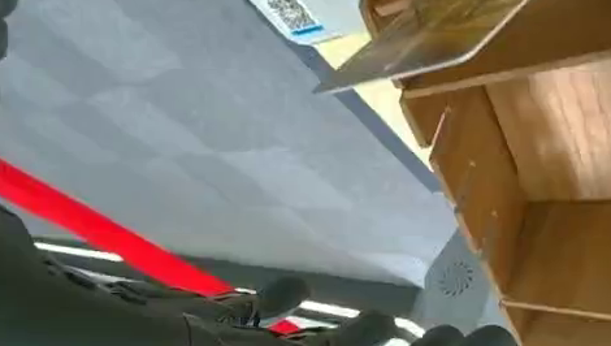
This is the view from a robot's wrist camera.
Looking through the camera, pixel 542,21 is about 17.2 centimeters away.
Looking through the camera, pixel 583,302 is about 20.8 centimeters away.
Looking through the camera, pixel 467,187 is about 22.6 centimeters away.
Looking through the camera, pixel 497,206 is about 23.9 centimeters away.
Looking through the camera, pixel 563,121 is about 22.1 centimeters away.
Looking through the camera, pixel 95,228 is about 83.2 centimeters away.
